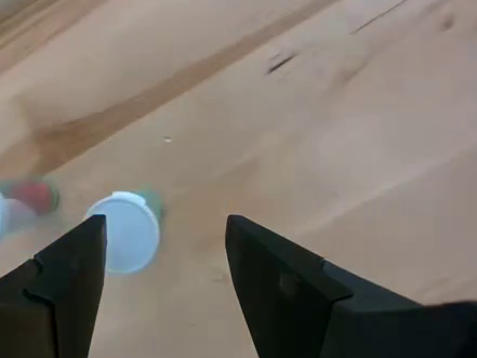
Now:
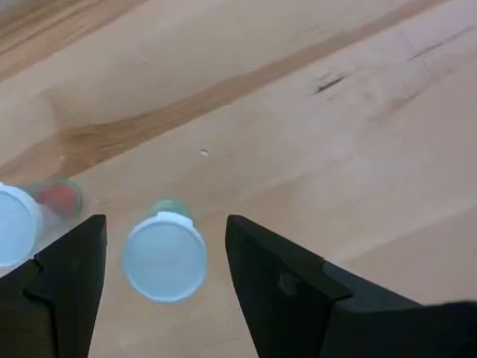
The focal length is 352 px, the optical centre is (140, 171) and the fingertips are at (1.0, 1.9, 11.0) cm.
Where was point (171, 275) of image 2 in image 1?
[124, 249]
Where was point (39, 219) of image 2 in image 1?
[5, 208]
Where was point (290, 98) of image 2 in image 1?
[245, 80]
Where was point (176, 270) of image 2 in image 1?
[128, 243]
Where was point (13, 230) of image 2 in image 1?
out of view
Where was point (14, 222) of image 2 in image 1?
out of view
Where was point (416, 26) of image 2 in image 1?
[358, 0]
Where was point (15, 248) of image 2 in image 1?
out of view
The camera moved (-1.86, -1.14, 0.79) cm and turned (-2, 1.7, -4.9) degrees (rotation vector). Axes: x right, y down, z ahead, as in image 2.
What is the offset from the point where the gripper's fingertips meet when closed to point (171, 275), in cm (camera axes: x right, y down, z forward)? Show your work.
Same point in image 1: (124, 249)
Lens distortion: small
Corrected for the turn = (124, 249) rotated by (2, -1.7, 4.9) degrees = (108, 234)
Parallax in x = 108 - 171 = -63 px
Pixels from centre = 108 - 140 = -32 px
Depth = (focal length * move right - pixels from centre * move ahead) / parallax = (352 * (-1.86) - (-32) * 0.79) / (-63) = (-654.72 - (-25.28)) / (-63) = -629.44 / (-63) = 10.0 cm
Right of the camera = (x - centre x) * depth / focal length = (171 - 140) * 10.0 / 352 = 0.9 cm
Down from the camera = (y - centre y) * depth / focal length = (275 - 171) * 10.0 / 352 = 3.0 cm
Offset = (right, down, depth) - fingertips = (0.9, 3.0, 10.0) - (1.0, 1.9, 11.0) = (-0.1, 1.1, -1.0) cm
Would the fingertips close on that exact spot? yes
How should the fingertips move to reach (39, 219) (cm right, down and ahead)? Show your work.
Same point in image 1: (5, 208)
Lens distortion: small
Corrected for the turn = (5, 208) rotated by (2, -1.7, 4.9) degrees = (-9, 184)
Parallax in x = -9 - 39 = -48 px
Pixels from centre = -9 - 140 = -149 px
Depth = (focal length * move right - pixels from centre * move ahead) / parallax = (352 * (-1.86) - (-149) * 0.79) / (-48) = (-654.72 - (-117.71)) / (-48) = -537.01 / (-48) = 11.2 cm
Right of the camera = (x - centre x) * depth / focal length = (39 - 140) * 11.2 / 352 = -3.2 cm
Down from the camera = (y - centre y) * depth / focal length = (219 - 171) * 11.2 / 352 = 1.5 cm
Offset = (right, down, depth) - fingertips = (-3.2, 1.5, 11.2) - (1.0, 1.9, 11.0) = (-4.2, -0.4, 0.2) cm
Would the fingertips close on that exact spot? maybe
